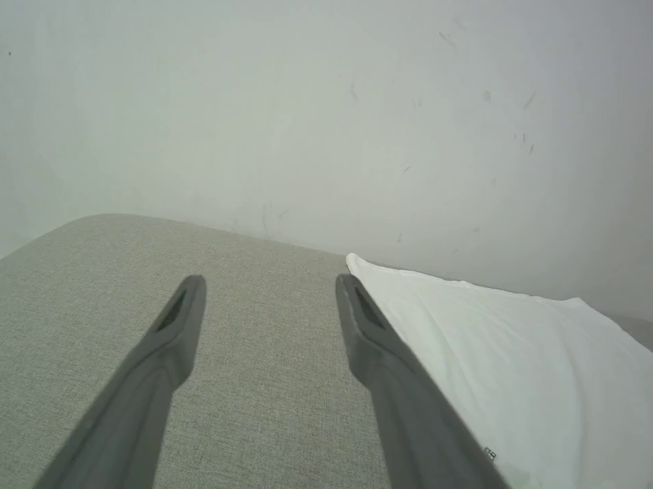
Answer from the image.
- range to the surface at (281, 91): 530 millimeters
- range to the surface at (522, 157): 570 millimeters
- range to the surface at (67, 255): 355 millimeters
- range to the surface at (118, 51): 502 millimeters
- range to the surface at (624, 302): 697 millimeters
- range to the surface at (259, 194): 620 millimeters
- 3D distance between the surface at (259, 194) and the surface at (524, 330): 451 millimeters
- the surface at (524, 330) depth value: 390 millimeters
